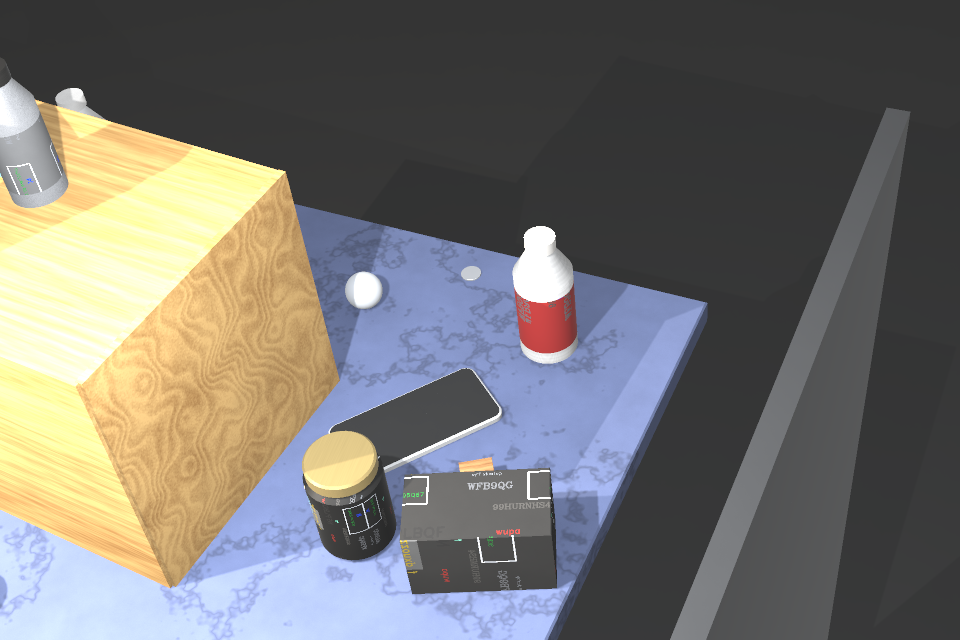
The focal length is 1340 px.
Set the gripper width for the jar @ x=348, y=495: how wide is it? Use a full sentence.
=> The jar @ x=348, y=495 measures 7cm across.
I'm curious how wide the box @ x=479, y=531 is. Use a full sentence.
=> In reality, the box @ x=479, y=531 is 13cm wide.
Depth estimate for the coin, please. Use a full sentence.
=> The coin appears at a camera distance of 145cm.
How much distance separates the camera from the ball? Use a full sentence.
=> The z-distance from the camera to the ball is 140cm.
